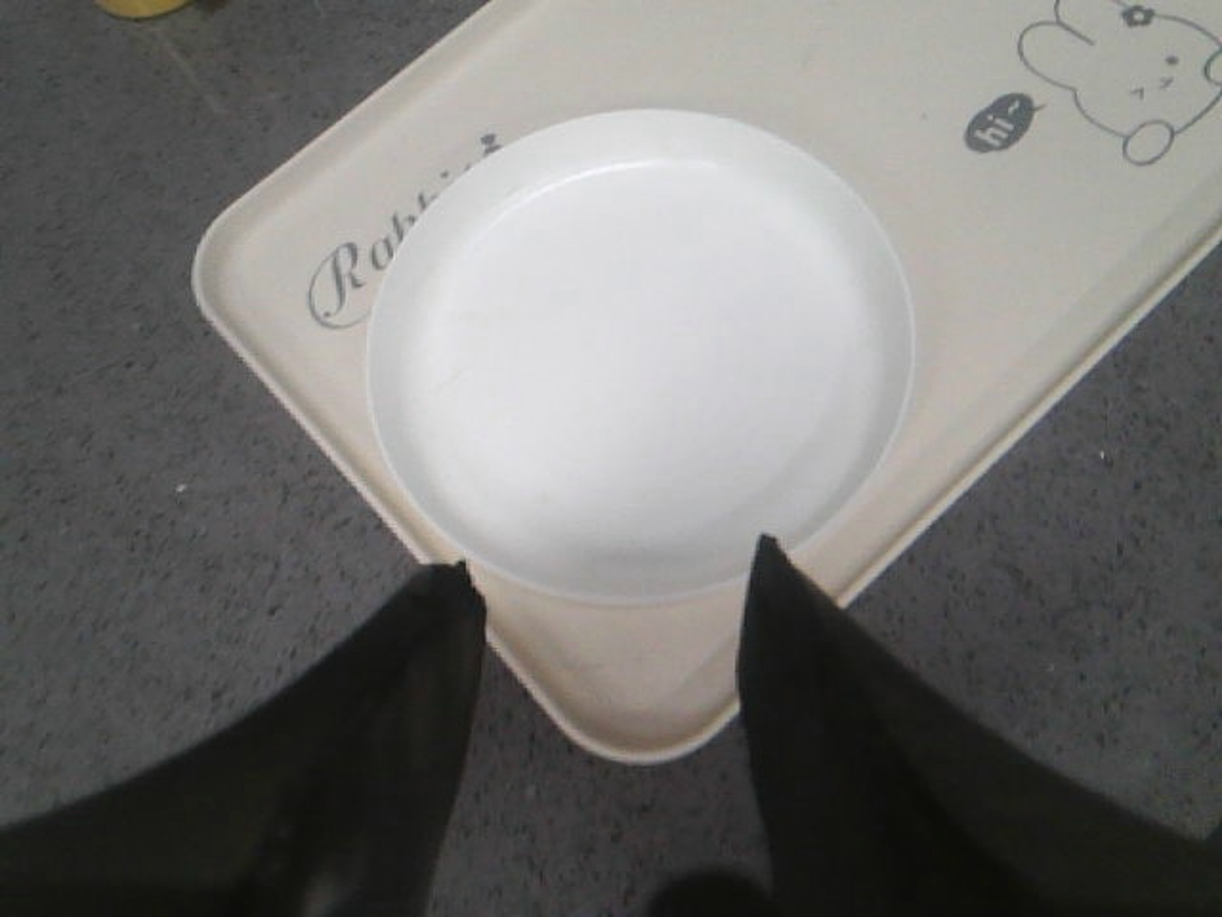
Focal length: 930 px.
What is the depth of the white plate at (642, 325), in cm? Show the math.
Actual size ≈ 18.0 cm
Edges: (404, 487), (873, 219)
Apparent size = √((873 - 404)² + (487 - 219)²) = 540 px
Depth = focal length · actual size / apparent size = 930 · 18.0 / 540 = 31.0 cm
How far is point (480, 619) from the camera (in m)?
0.12
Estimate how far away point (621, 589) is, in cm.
29.1
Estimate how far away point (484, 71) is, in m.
0.39
